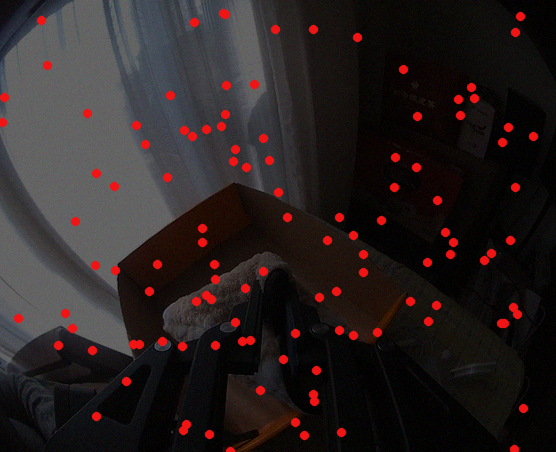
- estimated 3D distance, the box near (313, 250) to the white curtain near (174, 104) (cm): 33
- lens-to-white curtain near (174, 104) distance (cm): 29
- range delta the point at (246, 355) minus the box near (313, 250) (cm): -21
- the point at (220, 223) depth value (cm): 35
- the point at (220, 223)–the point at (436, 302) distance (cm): 37
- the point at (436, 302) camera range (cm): 23
